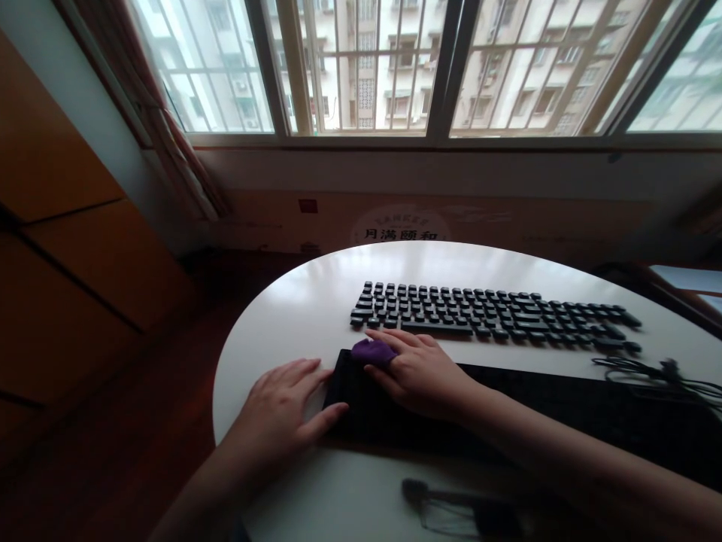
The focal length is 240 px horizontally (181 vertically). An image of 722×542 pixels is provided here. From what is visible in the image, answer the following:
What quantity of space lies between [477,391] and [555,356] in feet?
0.634

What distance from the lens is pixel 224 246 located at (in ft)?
5.093

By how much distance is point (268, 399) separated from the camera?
0.261 meters

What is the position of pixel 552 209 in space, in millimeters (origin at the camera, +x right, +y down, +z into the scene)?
(931, -398, 1180)

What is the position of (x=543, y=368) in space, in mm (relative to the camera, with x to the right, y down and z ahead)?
(247, 175, 328)

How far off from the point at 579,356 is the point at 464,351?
167 mm

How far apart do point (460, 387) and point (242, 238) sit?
5.596 ft

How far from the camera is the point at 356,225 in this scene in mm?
1420

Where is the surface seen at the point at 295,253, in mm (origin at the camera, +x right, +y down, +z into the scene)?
(-442, -158, 1608)

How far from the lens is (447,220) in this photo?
4.355 feet

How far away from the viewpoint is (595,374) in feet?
1.052

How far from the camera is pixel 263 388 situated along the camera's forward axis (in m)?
0.282

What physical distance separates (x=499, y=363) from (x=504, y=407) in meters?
0.114

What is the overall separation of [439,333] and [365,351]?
0.147 m

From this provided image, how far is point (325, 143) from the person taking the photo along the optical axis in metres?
1.172

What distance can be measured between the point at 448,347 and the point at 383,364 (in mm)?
133

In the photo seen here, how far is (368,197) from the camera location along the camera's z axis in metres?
1.305

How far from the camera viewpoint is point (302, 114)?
44.72 inches
